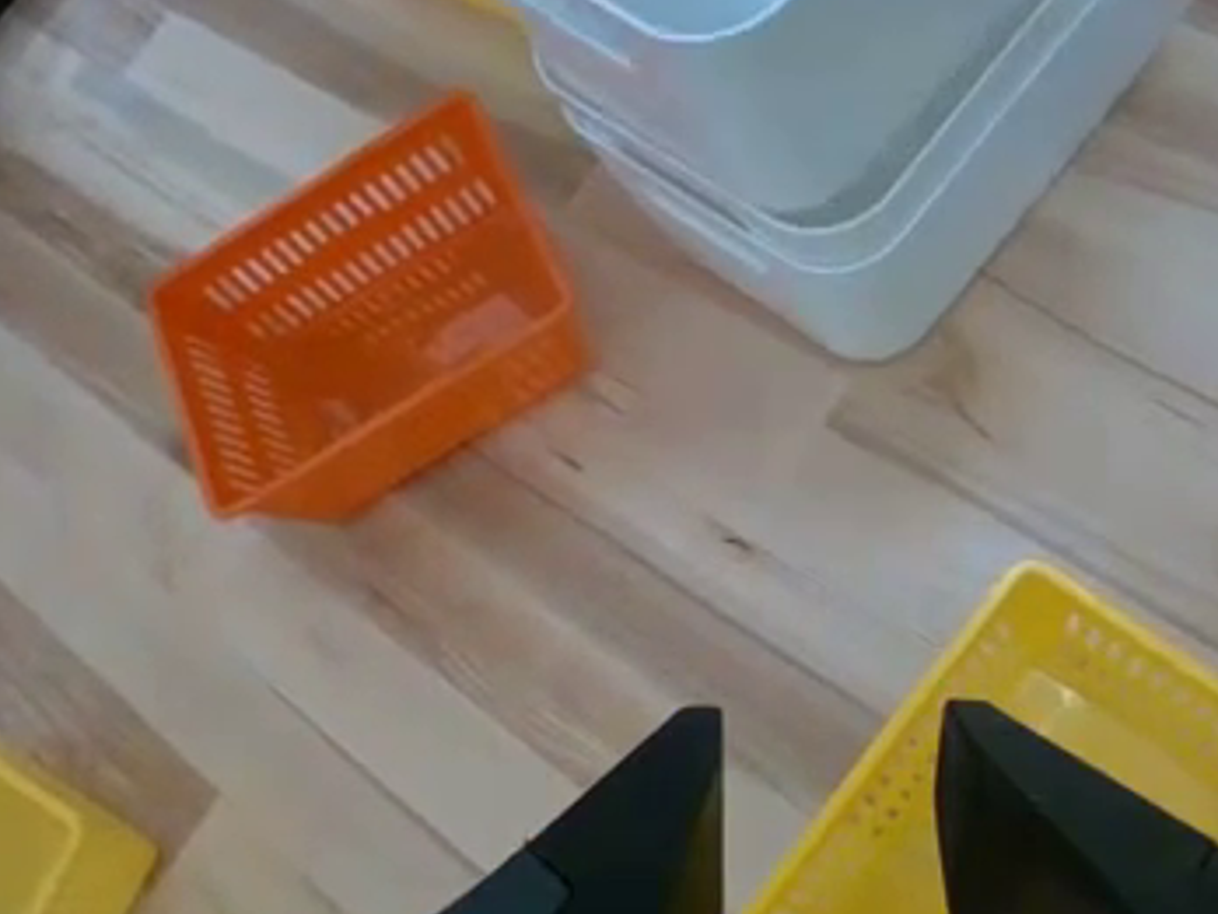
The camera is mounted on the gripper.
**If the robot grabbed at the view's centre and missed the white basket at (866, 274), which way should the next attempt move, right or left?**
right

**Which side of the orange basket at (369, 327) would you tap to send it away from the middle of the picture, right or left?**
right

